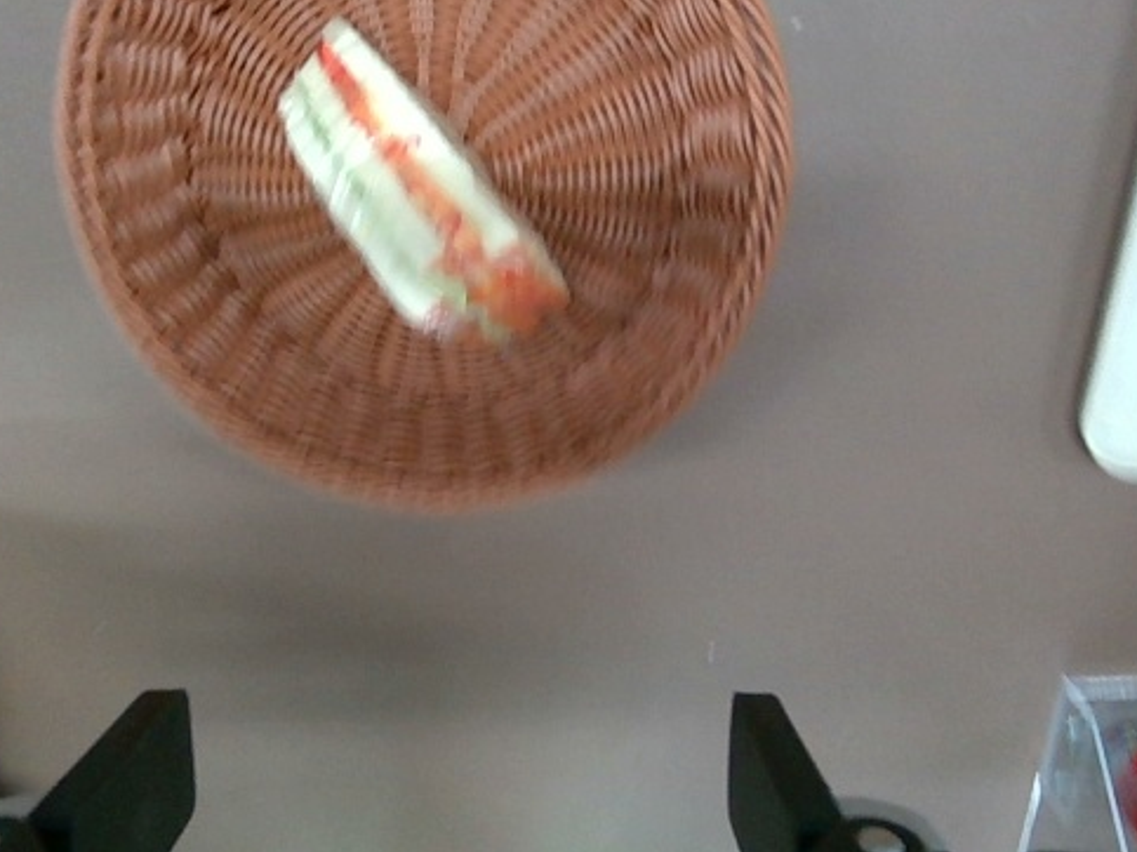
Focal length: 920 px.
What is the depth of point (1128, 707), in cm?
51.5
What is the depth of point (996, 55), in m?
0.391
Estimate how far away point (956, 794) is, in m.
0.555
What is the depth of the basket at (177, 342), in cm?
36.8
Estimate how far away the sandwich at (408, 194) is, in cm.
32.7
